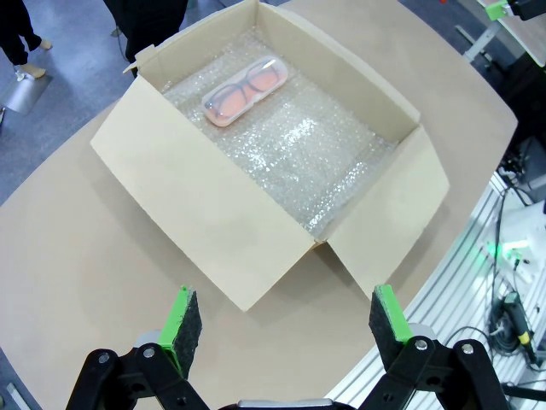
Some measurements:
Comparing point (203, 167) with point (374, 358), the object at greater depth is point (374, 358).
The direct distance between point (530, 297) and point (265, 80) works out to 92.5 centimeters.
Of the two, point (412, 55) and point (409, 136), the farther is point (412, 55).
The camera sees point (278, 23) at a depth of 47.4 centimeters.
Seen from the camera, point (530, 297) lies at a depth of 66.0 centimeters.
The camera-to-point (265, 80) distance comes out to 49.4 centimeters.
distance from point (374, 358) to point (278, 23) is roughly 65.7 centimeters
